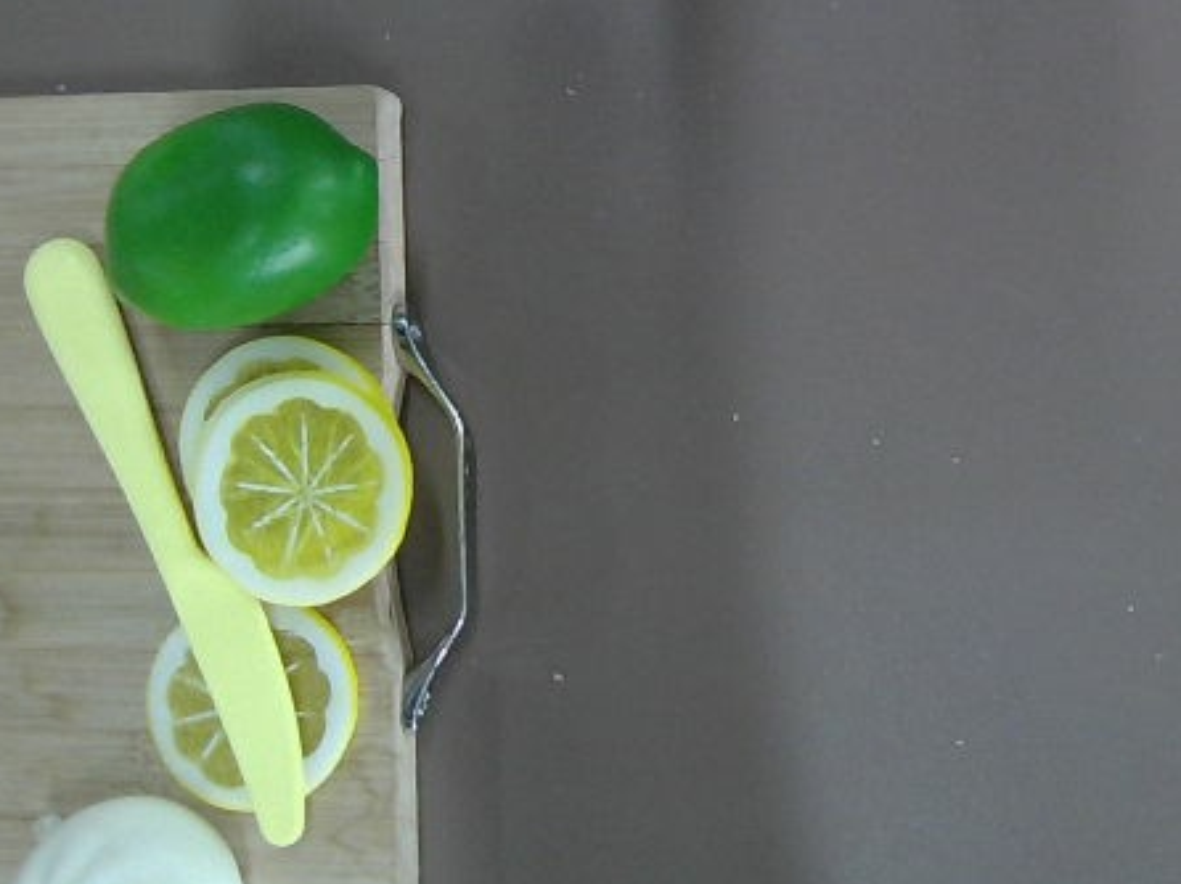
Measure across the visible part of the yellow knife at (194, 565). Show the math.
Actual span ≈ 16.8 cm
Edges: (51, 240), (304, 814)
Apparent span = sqrt((304 - 51)^2 + (814 - 240)^2) = 627 px
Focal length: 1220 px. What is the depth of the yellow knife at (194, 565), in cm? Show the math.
Depth = focal length * actual span / apparent span = 1220 * 16.8 / 627 = 32.7 cm
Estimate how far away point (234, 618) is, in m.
0.32
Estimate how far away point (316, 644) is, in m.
0.33
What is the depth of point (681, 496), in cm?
33.9
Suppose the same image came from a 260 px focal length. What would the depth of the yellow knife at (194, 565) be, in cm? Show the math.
Depth = focal length * actual span / apparent span = 260 * 16.8 / 627 = 7.0 cm
